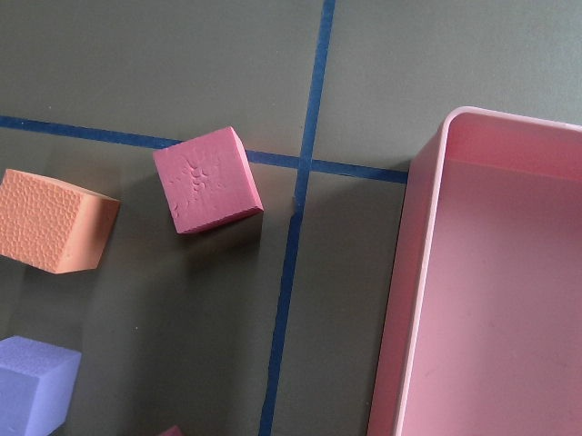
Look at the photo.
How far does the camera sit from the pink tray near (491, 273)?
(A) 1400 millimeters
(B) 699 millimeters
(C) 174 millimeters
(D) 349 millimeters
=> (D) 349 millimeters
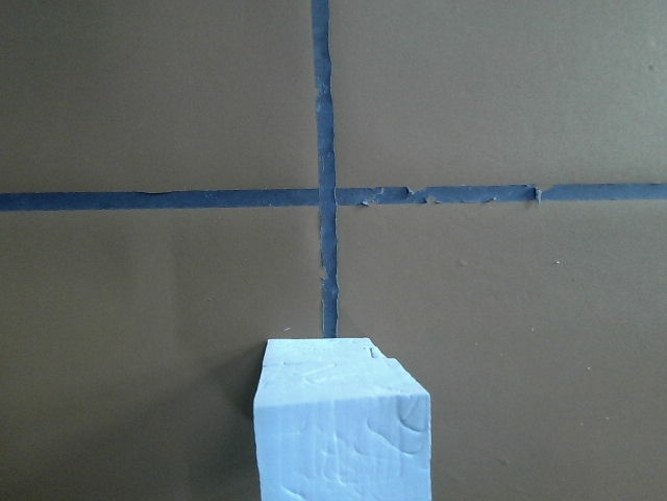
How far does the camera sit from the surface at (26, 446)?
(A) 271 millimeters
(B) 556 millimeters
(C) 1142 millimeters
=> (A) 271 millimeters
